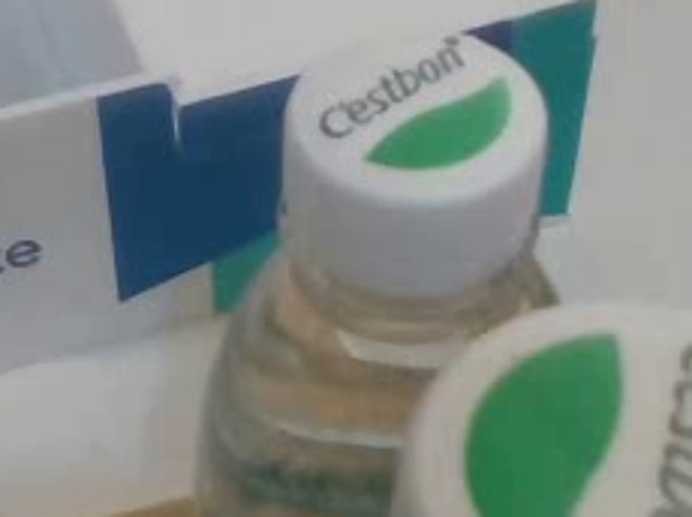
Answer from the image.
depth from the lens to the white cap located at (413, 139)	21.9 cm
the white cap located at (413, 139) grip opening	3.1 cm
